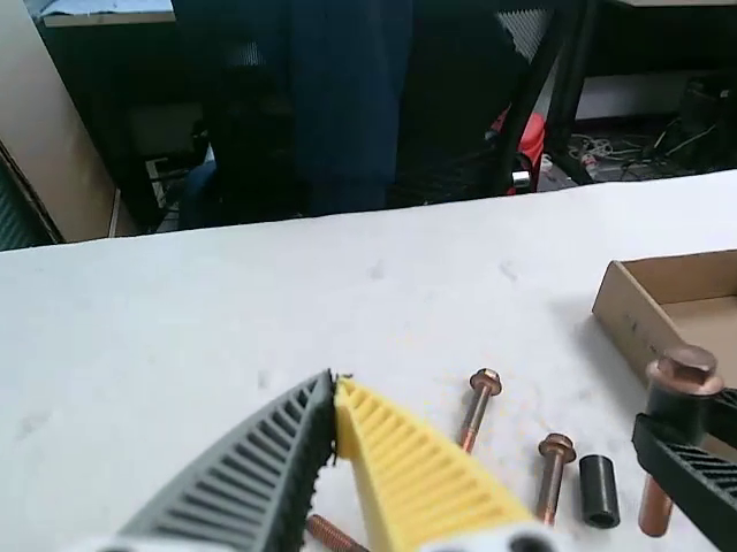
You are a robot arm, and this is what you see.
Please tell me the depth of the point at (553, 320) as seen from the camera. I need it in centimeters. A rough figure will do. 39 cm
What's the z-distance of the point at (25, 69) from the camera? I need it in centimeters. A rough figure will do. 151 cm
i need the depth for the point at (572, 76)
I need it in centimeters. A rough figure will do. 220 cm
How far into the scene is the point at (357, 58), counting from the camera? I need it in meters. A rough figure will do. 0.54 m
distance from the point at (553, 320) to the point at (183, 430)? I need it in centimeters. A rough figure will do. 27 cm
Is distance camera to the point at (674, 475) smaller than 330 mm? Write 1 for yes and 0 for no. 1
